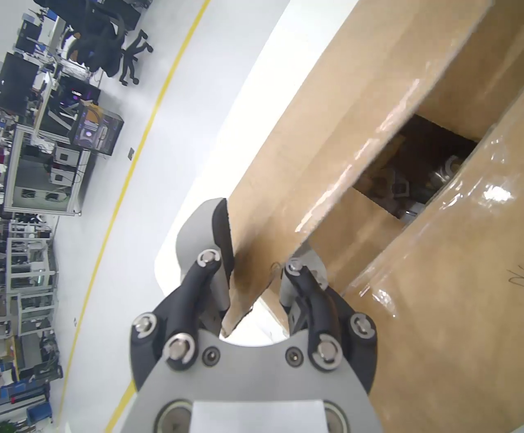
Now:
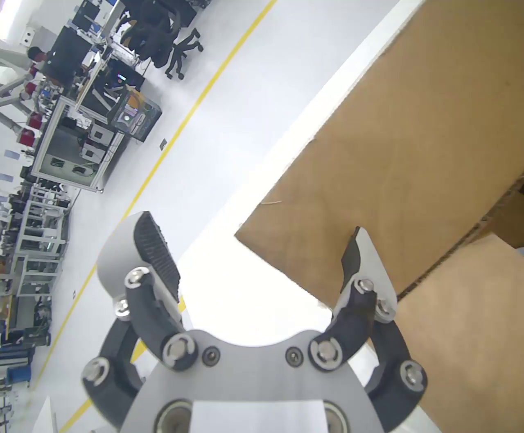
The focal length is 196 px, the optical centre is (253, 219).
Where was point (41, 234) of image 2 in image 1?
[28, 270]
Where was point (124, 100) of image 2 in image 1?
[82, 116]
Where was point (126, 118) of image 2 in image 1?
[88, 134]
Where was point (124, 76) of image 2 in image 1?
[78, 92]
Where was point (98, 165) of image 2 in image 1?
[70, 188]
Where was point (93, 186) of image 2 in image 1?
[69, 210]
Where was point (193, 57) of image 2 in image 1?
[144, 59]
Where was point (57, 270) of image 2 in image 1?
[53, 301]
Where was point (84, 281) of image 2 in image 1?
[81, 307]
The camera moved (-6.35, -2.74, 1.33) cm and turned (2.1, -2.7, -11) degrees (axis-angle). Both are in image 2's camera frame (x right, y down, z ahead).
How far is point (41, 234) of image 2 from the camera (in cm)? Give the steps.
Match in image 1: (28, 270)
Lens distortion: too large to triangulate
Estimated depth ≈ 288.0 cm
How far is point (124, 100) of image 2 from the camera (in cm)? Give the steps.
Match in image 1: (82, 116)
Lens distortion: too large to triangulate
Estimated depth ≈ 185.3 cm
